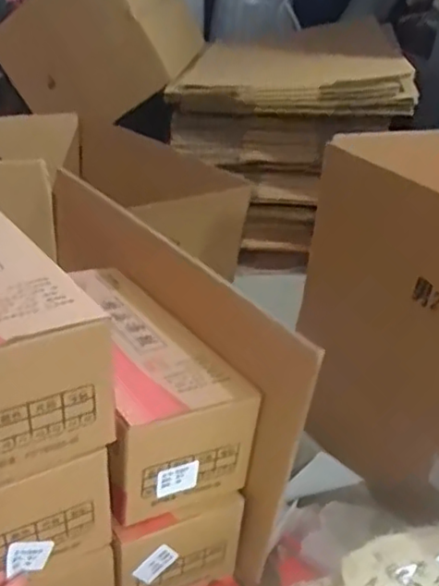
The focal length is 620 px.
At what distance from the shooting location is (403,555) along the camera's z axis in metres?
0.605

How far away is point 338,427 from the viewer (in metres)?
1.122

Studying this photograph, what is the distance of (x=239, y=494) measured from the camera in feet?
1.888

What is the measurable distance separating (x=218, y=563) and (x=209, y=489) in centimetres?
9.8

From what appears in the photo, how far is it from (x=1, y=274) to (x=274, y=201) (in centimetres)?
256.1

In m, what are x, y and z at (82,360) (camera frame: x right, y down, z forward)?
(-0.092, 0.046, 0.407)

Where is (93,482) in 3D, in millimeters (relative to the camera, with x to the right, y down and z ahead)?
(-98, 147, 459)

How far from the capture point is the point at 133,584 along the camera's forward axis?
534 mm

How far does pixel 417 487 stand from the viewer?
0.992m

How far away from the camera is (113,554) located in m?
0.504

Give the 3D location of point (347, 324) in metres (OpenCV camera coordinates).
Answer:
(0.220, 0.061, 1.104)

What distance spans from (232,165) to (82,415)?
2551mm

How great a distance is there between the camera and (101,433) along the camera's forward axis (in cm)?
44.4

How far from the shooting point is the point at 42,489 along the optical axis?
0.433m

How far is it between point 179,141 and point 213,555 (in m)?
2.484

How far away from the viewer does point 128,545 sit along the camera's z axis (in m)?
0.512

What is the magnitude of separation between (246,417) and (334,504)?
62.5cm

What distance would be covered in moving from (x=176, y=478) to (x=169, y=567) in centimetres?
10.2
